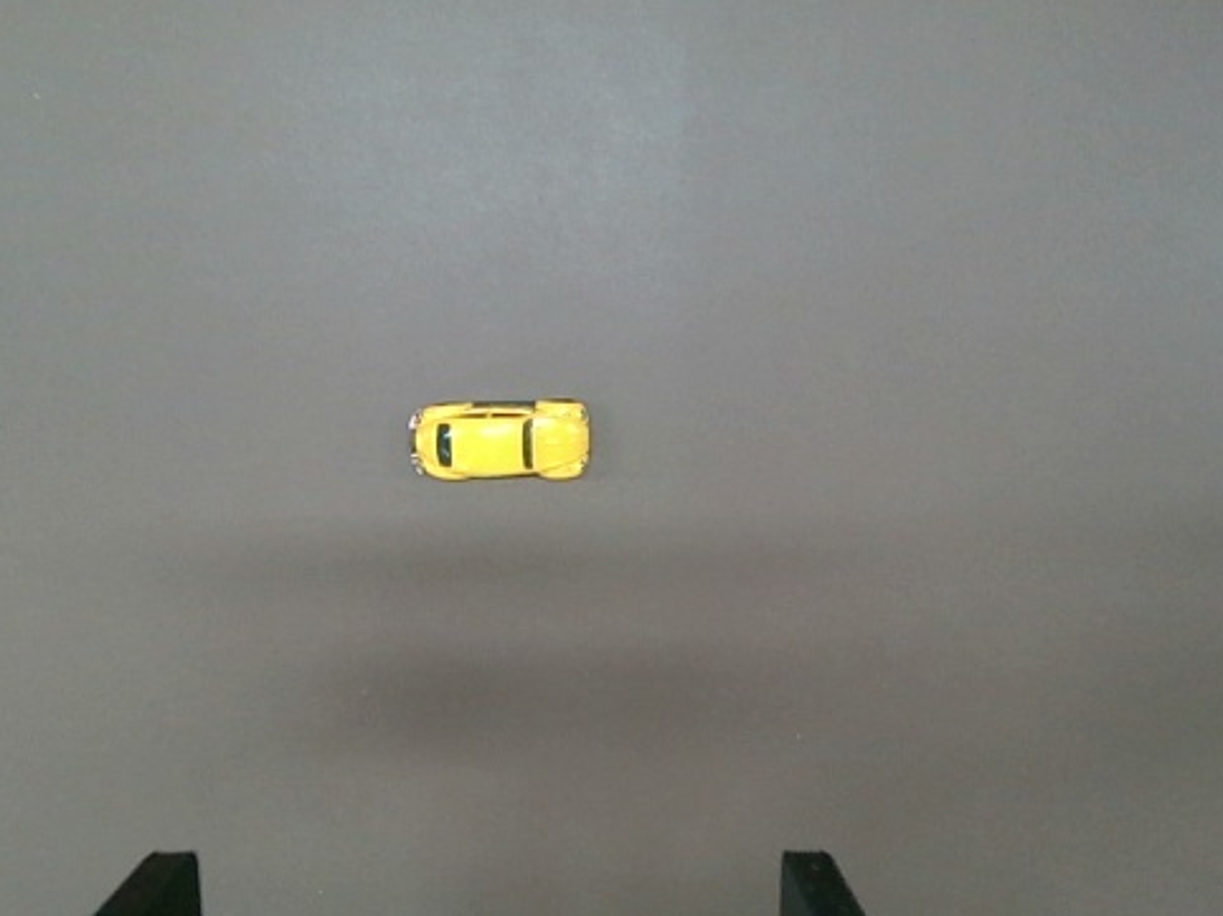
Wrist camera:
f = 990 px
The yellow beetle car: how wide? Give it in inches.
1.7 inches
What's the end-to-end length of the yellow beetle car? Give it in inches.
4.2 inches
